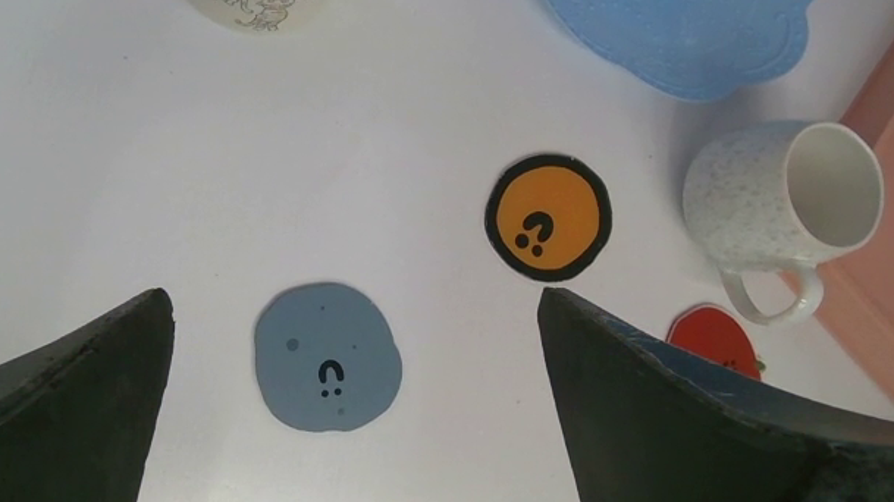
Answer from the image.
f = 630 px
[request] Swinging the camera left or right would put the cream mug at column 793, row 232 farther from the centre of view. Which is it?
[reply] left
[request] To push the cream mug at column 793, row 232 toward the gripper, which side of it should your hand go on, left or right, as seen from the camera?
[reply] right
